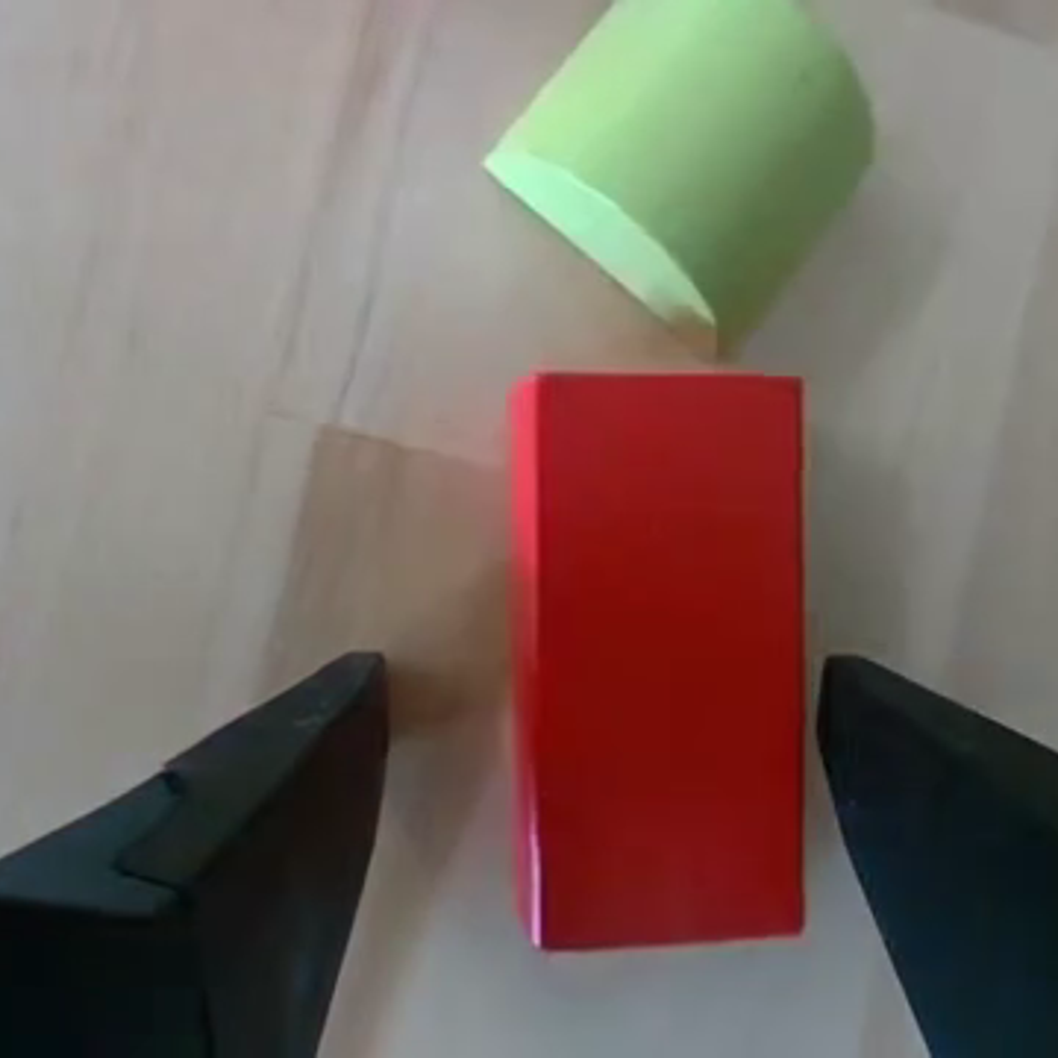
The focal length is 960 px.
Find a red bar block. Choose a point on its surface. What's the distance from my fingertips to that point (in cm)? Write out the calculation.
Where the fingertips would meet: pixel (623, 704), depth ≈ 11.0 cm
Red bar block: pixel (656, 456), depth ≈ 9.1 cm
Forward = object depth − fingertip depth = 9.1 − 11.0 = -1.9 cm
Right of the fingertips ≈ 0.1 cm
Down from the fingertips ≈ -2.7 cm
Straight-line distance = √(forward² + right² + down²) = √((-1.9)² + 0.1² + (-2.7)²) = 3.3 cm
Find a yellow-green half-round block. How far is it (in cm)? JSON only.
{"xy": [689, 148], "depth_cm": 9.5}
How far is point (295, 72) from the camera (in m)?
0.10
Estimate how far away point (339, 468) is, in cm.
10.7
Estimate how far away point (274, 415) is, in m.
0.11
